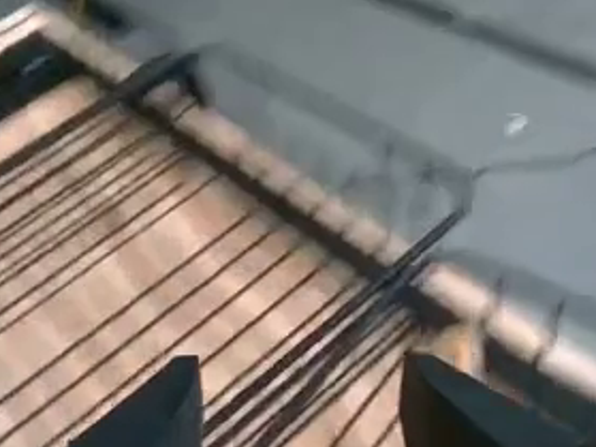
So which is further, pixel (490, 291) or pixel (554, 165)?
pixel (554, 165)
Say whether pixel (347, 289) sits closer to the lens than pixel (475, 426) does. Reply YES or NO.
NO
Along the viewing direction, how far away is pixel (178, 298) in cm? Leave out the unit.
46.1
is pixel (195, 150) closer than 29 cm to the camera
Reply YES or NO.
NO
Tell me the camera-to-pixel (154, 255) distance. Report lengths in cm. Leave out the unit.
49.2
